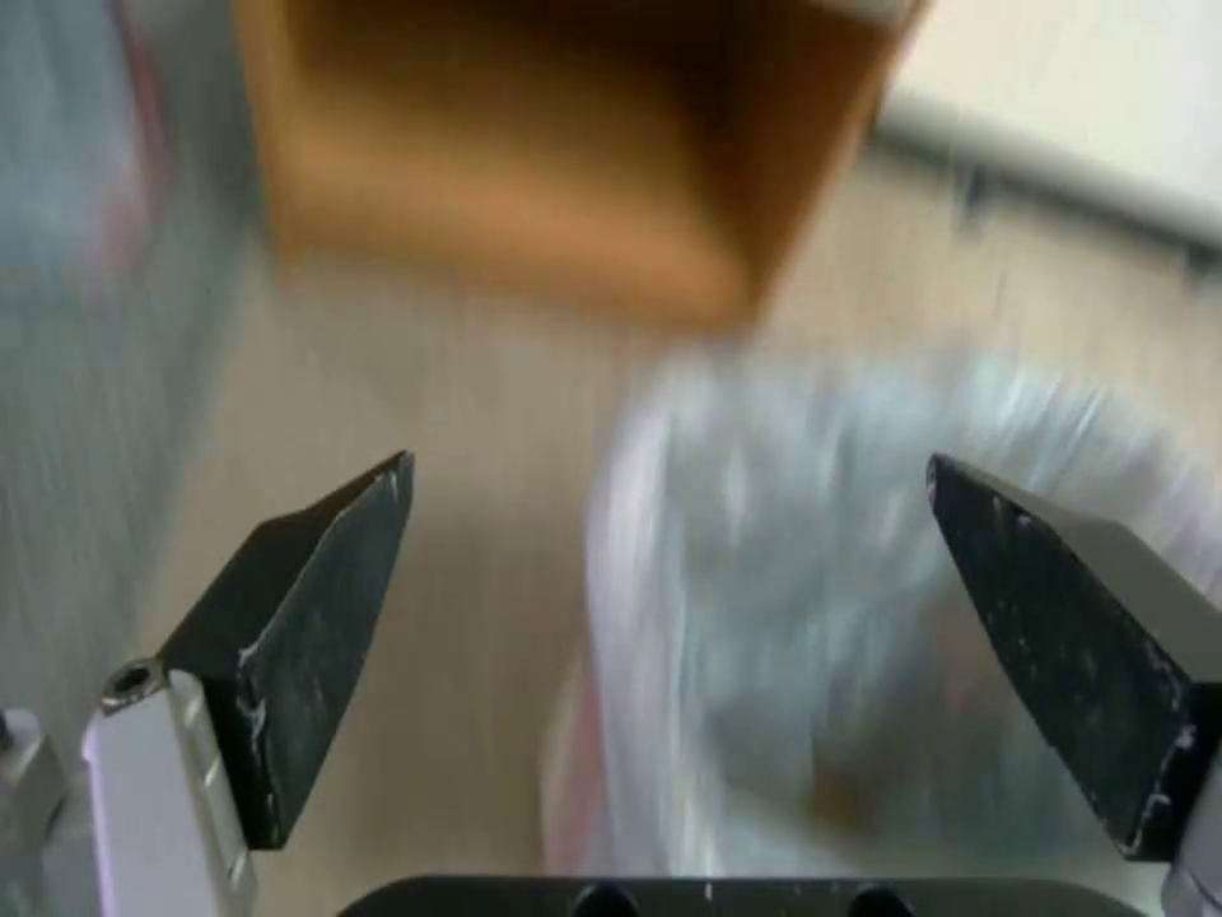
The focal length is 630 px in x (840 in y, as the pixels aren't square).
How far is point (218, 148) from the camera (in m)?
0.537
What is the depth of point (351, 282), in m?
0.521
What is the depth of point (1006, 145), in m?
0.877
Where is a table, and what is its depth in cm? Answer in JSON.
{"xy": [508, 167], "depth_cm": 52.7}
